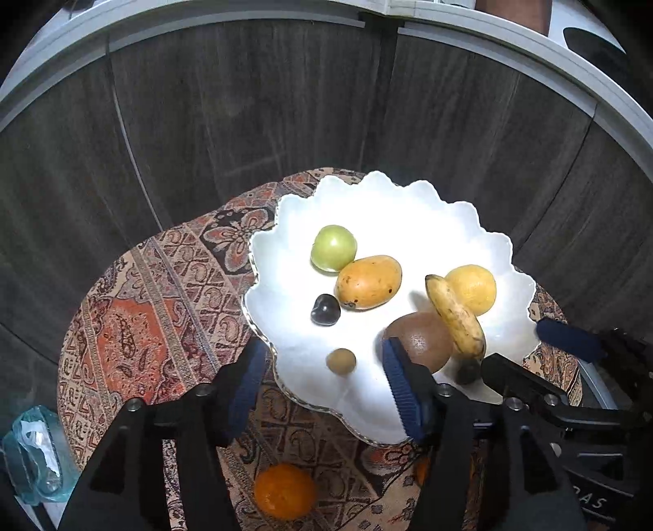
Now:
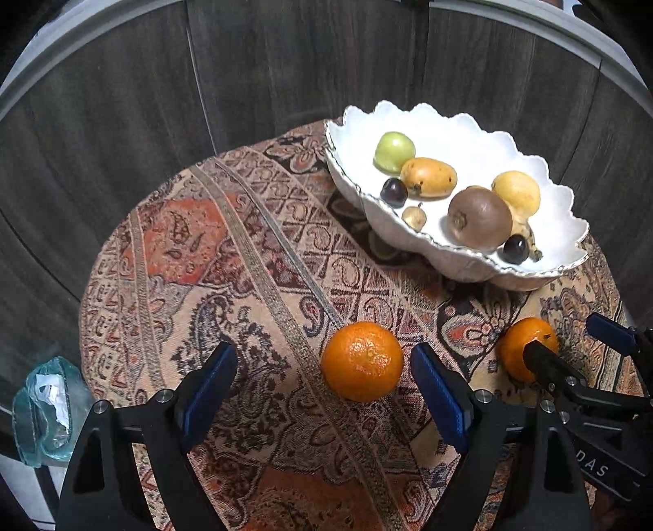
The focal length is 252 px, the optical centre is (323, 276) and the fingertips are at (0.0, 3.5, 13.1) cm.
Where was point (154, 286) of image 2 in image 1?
[115, 403]
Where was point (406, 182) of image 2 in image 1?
[339, 299]
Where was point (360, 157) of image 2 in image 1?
[293, 262]
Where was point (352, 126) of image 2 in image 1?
[285, 223]
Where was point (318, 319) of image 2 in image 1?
[251, 449]
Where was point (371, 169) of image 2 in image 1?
[308, 271]
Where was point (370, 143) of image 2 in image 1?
[307, 239]
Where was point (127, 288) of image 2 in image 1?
[93, 398]
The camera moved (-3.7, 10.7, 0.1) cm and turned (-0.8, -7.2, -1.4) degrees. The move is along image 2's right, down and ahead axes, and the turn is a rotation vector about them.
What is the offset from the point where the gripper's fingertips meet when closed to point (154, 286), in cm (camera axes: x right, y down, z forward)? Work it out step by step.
Match in image 1: (115, 403)
Lens distortion: too large to triangulate
Depth ~ 18.1 cm
Right of the camera ~ -14.6 cm
Down from the camera ~ 0.8 cm
Offset = (right, down, depth) - fingertips = (-14.6, 0.8, 18.1) - (0.0, 3.5, 13.1) = (-14.6, -2.7, 5.0) cm
Between the fingers? no
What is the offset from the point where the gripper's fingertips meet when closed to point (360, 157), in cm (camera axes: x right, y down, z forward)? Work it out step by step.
Match in image 1: (293, 262)
Lens distortion: too large to triangulate
Depth ~ 24.1 cm
Right of the camera ~ 3.8 cm
Down from the camera ~ -12.5 cm
Offset = (right, down, depth) - fingertips = (3.8, -12.5, 24.1) - (0.0, 3.5, 13.1) = (3.8, -16.0, 11.0) cm
Between the fingers? no
